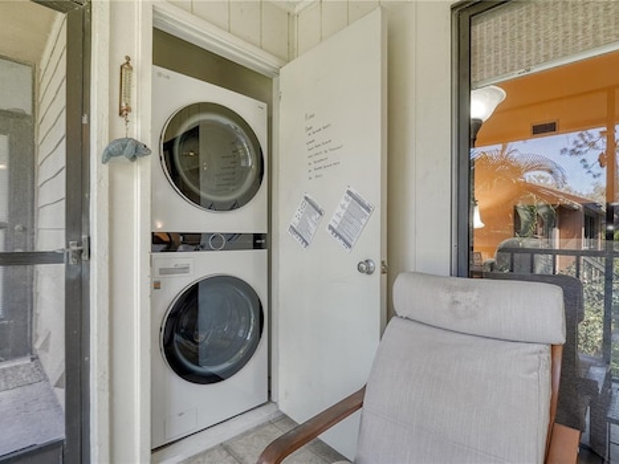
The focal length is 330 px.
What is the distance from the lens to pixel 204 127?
181cm

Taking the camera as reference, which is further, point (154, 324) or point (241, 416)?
point (241, 416)

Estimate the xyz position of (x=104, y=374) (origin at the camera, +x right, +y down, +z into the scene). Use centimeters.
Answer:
(-85, 59, 143)

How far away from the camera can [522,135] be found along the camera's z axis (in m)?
1.23

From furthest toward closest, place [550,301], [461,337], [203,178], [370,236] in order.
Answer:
[203,178], [370,236], [461,337], [550,301]

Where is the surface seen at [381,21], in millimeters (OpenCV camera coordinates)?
(306, -888, 1384)

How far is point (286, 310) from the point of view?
1.91 metres

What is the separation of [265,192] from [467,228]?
1.18m

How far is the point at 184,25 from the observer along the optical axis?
1645 millimetres

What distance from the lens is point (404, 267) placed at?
5.00 feet

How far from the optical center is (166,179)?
1.67 metres

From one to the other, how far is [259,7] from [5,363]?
6.76 feet

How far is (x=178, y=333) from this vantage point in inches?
68.0

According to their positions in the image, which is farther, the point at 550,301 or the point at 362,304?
the point at 362,304

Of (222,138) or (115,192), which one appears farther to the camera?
(222,138)

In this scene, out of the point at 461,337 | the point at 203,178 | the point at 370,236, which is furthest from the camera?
the point at 203,178

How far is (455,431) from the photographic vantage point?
93cm

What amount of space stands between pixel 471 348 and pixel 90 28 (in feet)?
6.17

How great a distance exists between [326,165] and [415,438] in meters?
1.18

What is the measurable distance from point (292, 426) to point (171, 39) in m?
2.36

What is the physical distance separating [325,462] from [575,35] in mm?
2027

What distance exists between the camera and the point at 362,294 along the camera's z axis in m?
1.47

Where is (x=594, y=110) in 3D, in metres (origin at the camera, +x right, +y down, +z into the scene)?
(0.96, -0.41, 1.06)
